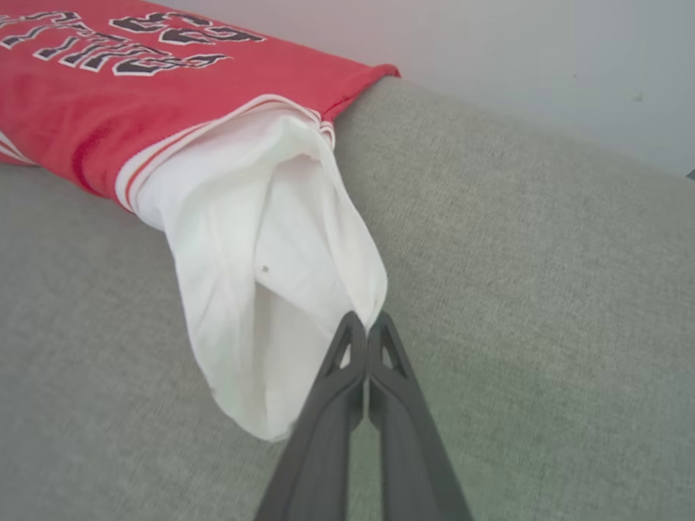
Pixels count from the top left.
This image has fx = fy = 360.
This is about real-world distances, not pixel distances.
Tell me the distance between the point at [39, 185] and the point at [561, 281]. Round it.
Approximately 29 cm

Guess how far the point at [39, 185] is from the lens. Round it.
Approximately 21 cm

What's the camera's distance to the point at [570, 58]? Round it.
Approximately 33 cm

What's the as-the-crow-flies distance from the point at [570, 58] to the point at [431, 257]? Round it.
Approximately 29 cm

